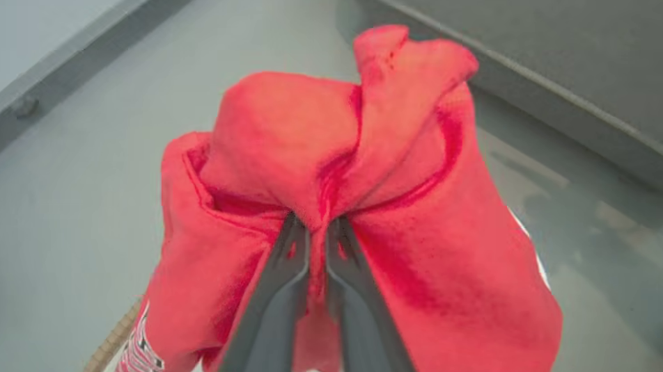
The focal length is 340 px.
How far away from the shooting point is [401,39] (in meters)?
0.10

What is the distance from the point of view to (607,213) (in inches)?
16.84

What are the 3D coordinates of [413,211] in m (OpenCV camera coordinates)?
(0.024, 0.007, 0.101)

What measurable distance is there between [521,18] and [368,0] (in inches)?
6.92

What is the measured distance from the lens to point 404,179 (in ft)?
0.33

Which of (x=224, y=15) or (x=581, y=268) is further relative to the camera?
(x=224, y=15)

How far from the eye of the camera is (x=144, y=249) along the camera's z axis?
0.38 metres

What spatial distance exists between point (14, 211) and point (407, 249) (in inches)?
20.39

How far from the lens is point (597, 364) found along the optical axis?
1.184 ft

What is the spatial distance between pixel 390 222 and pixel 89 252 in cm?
41.9

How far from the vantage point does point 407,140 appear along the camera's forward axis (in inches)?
3.54

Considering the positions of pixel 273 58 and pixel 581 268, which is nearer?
pixel 581 268

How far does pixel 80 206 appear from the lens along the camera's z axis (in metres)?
0.40

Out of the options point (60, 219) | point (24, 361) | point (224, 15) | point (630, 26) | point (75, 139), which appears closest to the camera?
point (630, 26)

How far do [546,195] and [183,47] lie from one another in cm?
54.6

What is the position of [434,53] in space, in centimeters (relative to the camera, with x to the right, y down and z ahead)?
(2.9, -3.8, 10.0)

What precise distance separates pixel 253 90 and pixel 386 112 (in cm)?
3.6

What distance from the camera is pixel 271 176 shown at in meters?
0.09

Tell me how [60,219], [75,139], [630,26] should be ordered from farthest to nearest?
1. [75,139]
2. [60,219]
3. [630,26]

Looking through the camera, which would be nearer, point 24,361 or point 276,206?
point 276,206

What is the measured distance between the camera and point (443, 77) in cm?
9.8

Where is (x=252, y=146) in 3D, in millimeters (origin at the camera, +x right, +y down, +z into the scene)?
(-21, -11, 90)

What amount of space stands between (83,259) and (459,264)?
0.43m
